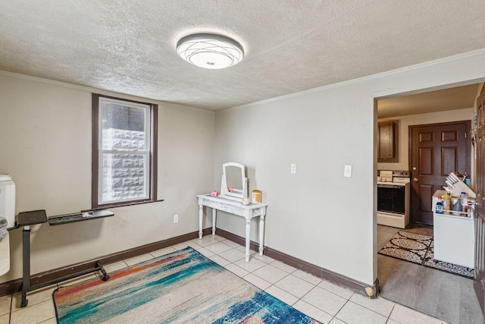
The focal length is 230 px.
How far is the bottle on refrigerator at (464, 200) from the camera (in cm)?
307.6
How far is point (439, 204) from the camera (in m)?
3.18
